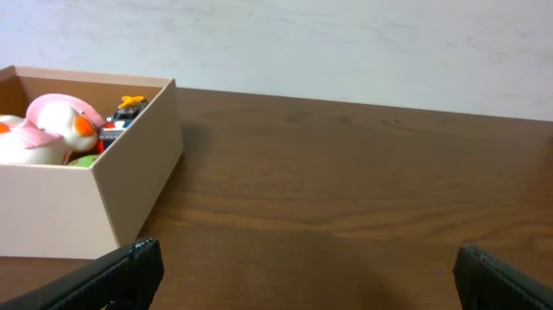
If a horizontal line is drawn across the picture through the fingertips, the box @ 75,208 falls above it.
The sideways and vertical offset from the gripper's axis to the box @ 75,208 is 7.1 inches left and 2.7 inches down.
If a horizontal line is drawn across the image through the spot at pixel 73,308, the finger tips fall above it.
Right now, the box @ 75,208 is 9.1 inches from the gripper tips.
